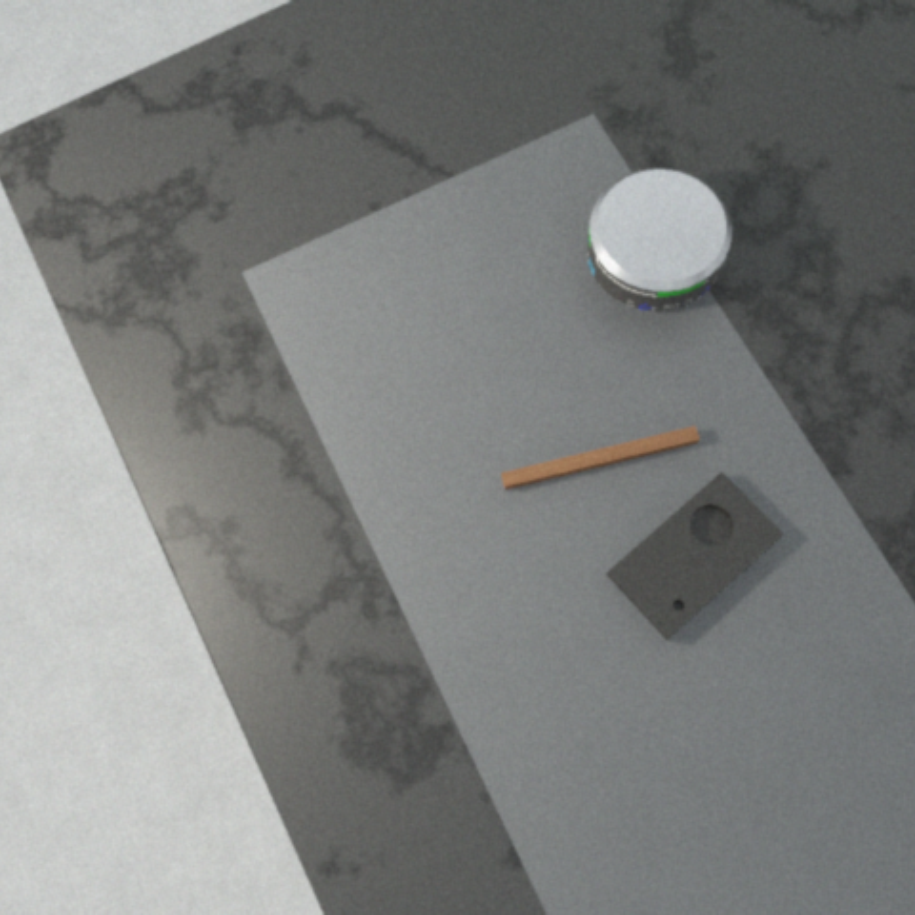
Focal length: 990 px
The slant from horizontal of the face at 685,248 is 0°.
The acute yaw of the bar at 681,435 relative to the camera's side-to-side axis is 13°.
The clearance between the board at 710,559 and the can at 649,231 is 10.8 cm.
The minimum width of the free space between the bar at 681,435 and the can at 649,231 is 7.7 cm.
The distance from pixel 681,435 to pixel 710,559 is 7.5 cm.
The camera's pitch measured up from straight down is 19°.
